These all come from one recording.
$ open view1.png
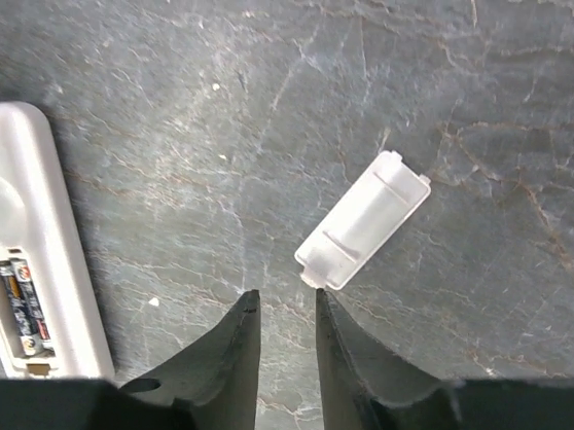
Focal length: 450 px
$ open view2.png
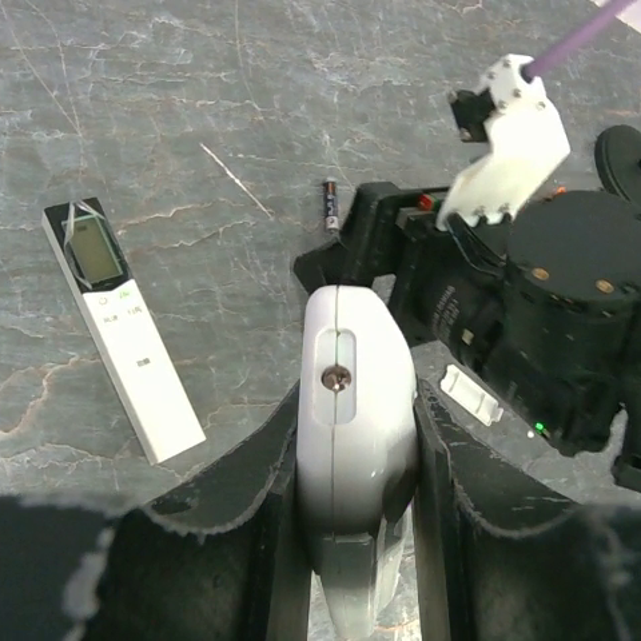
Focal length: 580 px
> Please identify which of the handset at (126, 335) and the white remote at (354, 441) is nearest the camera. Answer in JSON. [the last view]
{"answer": "white remote"}
